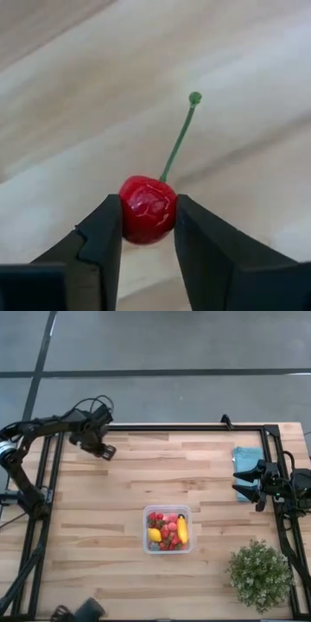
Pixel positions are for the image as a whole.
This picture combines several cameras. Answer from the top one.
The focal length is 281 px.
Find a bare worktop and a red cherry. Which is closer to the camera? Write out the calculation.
Bare worktop: at (15, 129), depth ≈ 12.8 cm
Red cherry: at (146, 208), depth ≈ 9.9 cm
Comparison: 9.9 < 12.8
Answer: red cherry
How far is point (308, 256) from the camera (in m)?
0.14
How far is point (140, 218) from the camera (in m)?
0.10
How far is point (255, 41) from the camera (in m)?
0.11
